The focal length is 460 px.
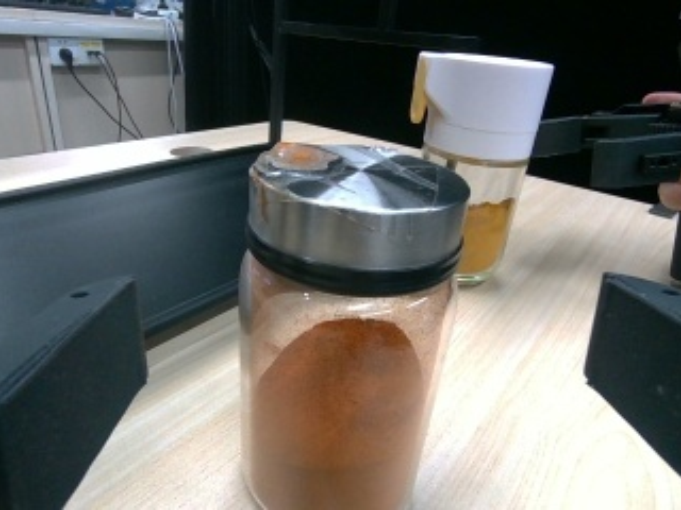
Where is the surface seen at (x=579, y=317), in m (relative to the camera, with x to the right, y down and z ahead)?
(0.139, 0.036, 0.271)

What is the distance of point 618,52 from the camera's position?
95.9cm

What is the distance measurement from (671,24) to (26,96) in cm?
166.2

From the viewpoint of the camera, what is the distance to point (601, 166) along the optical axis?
25.7 centimetres

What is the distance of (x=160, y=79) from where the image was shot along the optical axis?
1.694 meters

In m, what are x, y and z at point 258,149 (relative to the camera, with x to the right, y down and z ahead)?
(-0.086, -0.111, 0.485)

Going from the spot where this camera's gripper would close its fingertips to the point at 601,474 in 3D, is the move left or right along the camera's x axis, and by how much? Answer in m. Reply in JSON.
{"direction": "right", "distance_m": 0.090}

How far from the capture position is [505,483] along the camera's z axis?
0.542 feet

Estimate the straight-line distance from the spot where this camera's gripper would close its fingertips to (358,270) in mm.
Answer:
10

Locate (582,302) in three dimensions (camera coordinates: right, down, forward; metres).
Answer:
(0.148, 0.029, 0.287)

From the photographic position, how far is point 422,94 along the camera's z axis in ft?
0.808

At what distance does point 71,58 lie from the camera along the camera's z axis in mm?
1414

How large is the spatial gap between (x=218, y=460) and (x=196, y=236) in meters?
0.172

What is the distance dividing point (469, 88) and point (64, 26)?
155.7 centimetres

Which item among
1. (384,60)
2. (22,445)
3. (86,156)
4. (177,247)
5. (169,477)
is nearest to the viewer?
(22,445)

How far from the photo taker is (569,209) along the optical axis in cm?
45.0

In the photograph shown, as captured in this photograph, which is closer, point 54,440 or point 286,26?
point 54,440

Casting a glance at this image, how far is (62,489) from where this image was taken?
0.064 metres

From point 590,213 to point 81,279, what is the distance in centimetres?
43.2

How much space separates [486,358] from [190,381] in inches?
5.52

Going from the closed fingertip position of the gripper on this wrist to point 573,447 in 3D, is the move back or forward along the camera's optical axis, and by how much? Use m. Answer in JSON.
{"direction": "forward", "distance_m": 0.069}

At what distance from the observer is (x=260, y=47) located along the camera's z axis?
148.9cm

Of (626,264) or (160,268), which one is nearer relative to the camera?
(160,268)

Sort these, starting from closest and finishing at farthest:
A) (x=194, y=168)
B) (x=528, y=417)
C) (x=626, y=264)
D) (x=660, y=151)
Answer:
(x=528, y=417), (x=660, y=151), (x=626, y=264), (x=194, y=168)

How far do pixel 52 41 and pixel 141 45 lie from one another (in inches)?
12.06

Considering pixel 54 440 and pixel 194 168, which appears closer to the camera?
pixel 54 440

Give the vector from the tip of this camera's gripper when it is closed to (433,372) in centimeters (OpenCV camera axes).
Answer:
(1.9, 2.5, 1.5)
